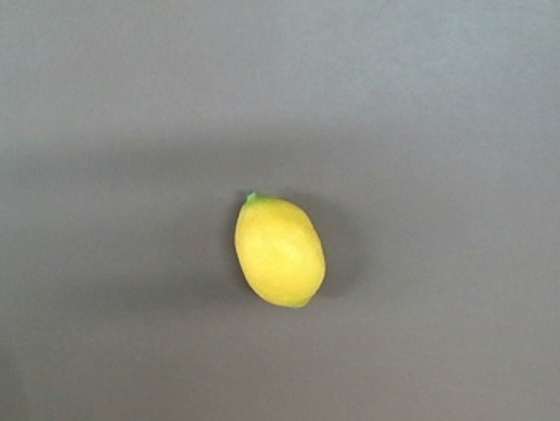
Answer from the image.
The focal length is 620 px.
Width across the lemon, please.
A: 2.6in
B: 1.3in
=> A
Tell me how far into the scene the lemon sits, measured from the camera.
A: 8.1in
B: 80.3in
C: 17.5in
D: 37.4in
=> C
